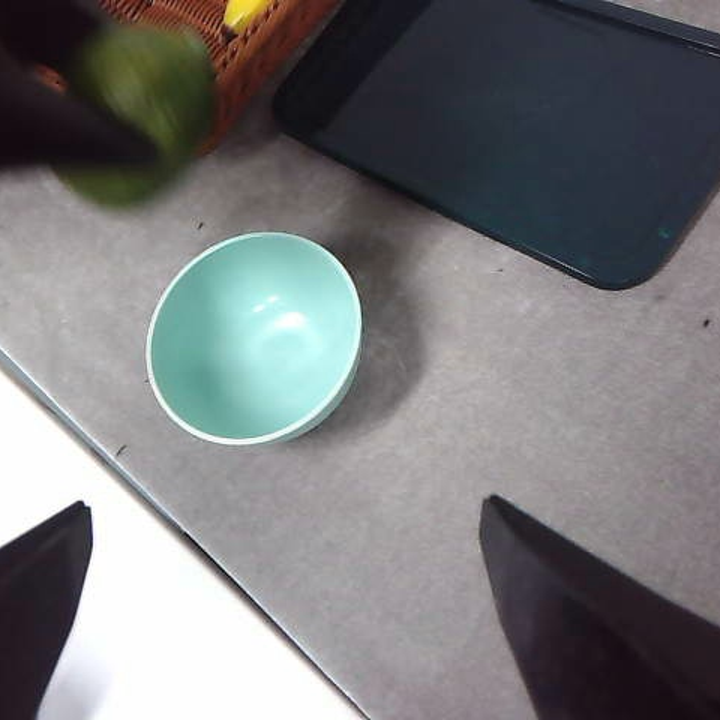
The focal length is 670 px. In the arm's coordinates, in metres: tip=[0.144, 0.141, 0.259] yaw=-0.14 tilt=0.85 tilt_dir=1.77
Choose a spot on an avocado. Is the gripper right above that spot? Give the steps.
Avocado: at (135, 107)
Spot straight below the gripper: (455, 608)
Gap right in the image ~ -0.071 m
Gap up in the image ~ 0.154 m
Image right, in the arm's axes = (cos(yaw), sin(yaw)) = (cos(-0.14), sin(-0.14)) = (0.990, -0.140)
Image up, in the arm's axes = (-sin(yaw), cos(yaw)) = (0.140, 0.990)
Move = gap right * image right + gap up * image up = -0.071 * (0.990, -0.140) + 0.154 * (0.140, 0.990) = (-0.049, 0.162) m
Goal = tip + move = (0.144, 0.141) + (-0.049, 0.162) = (0.095, 0.303) m
Distance to move = sqrt((-0.049)**2 + 0.162**2) = 0.169 m
Lined up (within 0.02 m)? 0.169 >= 0.02, so no
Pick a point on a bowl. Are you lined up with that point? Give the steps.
Bowl: at (254, 339)
Spot straight below the gripper: (455, 608)
Gap right in the image ~ -0.102 m
Gap up in the image ~ 0.151 m
Image right, in the arm's axes = (cos(yaw), sin(yaw)) = (cos(-0.14), sin(-0.14)) = (0.990, -0.140)
Image up, in the arm's axes = (-sin(yaw), cos(yaw)) = (0.140, 0.990)
Move = gap right * image right + gap up * image up = -0.102 * (0.990, -0.140) + 0.151 * (0.140, 0.990) = (-0.080, 0.164) m
Goal = tip + move = (0.144, 0.141) + (-0.080, 0.164) = (0.064, 0.305) m
Distance to move = sqrt((-0.080)**2 + 0.164**2) = 0.182 m
Lined up (within 0.02 m)? 0.182 >= 0.02, so no
